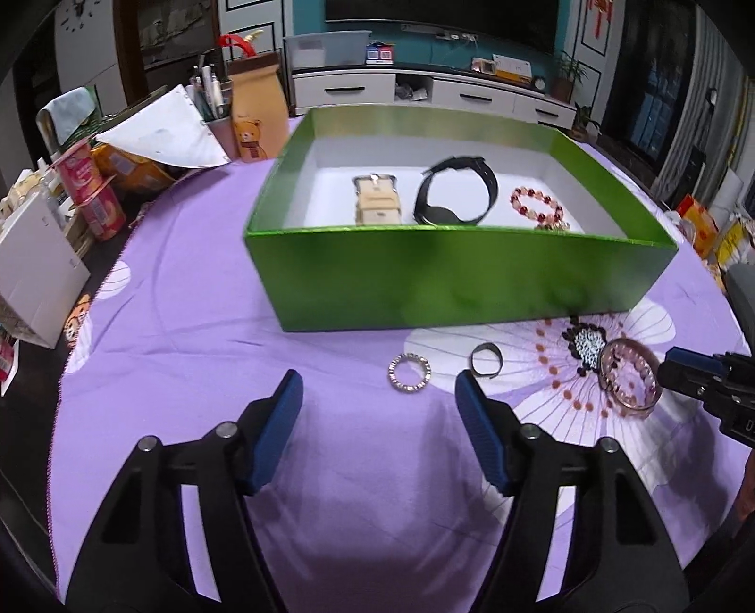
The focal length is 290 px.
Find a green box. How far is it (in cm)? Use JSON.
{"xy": [453, 278], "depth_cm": 13.4}
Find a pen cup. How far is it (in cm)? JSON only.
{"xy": [215, 123], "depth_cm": 27.1}
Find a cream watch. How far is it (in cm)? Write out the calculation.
Location: (378, 205)
Opposite edges: (356, 201), (399, 199)
Span in pixels = sqrt((399 - 356)^2 + (201 - 199)^2) = 43 px
Real span ≈ 2.3 cm
Depth = focal length * real span / span in pixels = 290 * 2.3 / 43 = 15.5 cm
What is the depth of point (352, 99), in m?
1.452
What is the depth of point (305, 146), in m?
0.219
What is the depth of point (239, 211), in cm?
24.1
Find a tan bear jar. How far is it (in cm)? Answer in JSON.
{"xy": [257, 118], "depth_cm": 27.0}
